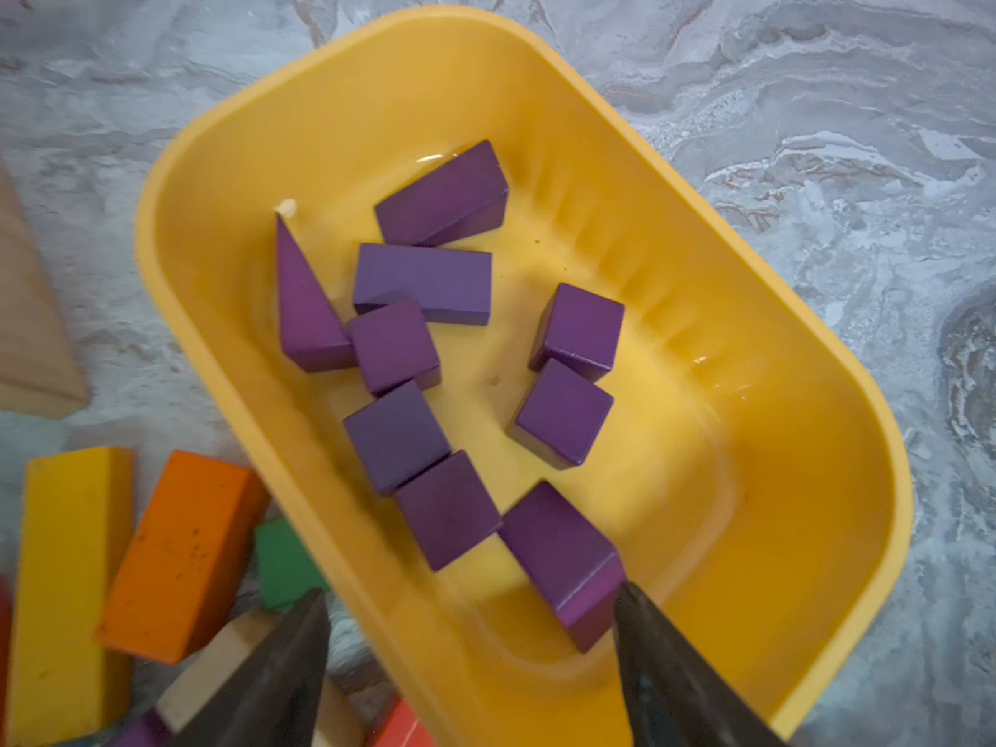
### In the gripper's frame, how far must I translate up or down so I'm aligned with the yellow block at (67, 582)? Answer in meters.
Down: 0.043 meters.

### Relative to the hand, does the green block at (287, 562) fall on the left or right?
Left.

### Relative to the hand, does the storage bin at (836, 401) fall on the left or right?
Right.

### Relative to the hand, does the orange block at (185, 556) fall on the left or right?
Left.

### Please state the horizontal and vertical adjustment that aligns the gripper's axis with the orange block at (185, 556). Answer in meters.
Left: 0.097 meters; down: 0.029 meters.

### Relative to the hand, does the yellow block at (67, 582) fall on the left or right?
Left.

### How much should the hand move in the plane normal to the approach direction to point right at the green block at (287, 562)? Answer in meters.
Left: 0.069 meters; down: 0.042 meters.

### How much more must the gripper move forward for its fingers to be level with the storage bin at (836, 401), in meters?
0.058 meters.

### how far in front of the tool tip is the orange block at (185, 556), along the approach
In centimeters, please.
3.6 centimeters.

